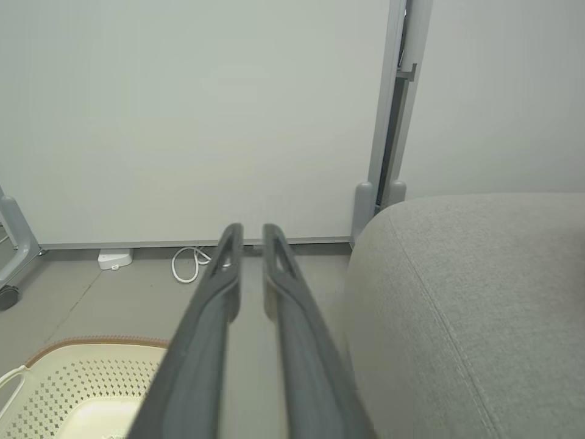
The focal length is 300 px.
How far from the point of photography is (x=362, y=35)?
585 millimetres

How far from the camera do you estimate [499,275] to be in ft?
0.98

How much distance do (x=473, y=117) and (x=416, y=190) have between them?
0.20m

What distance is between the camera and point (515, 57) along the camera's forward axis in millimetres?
625

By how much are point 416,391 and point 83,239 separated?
0.89 m

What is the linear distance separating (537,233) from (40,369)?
0.71m

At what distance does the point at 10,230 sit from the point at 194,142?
0.62 metres

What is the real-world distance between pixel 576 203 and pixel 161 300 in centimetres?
80.2

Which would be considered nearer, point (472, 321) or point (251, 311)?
point (472, 321)

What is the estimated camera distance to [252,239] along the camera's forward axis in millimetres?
823

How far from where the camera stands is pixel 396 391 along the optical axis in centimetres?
29.7

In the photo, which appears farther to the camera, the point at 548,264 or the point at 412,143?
the point at 412,143

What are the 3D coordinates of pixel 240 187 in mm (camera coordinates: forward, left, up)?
(738, 132, 81)

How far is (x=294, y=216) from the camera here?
2.594 feet

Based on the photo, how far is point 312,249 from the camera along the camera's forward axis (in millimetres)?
913

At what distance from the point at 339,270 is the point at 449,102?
1.547ft

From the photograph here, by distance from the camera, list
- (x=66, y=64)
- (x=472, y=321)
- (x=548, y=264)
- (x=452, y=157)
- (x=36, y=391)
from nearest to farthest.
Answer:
(x=472, y=321), (x=548, y=264), (x=36, y=391), (x=66, y=64), (x=452, y=157)

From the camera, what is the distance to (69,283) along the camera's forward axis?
2.522 ft

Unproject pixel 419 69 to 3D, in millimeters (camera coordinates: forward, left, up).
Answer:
(626, -256, 304)

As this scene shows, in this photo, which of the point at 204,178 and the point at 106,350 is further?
the point at 204,178

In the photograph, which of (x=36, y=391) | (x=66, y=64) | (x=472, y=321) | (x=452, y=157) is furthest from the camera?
(x=452, y=157)

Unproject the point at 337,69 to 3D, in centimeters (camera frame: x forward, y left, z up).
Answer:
(61.3, -9.1, 30.6)

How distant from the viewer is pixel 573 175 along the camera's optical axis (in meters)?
0.78
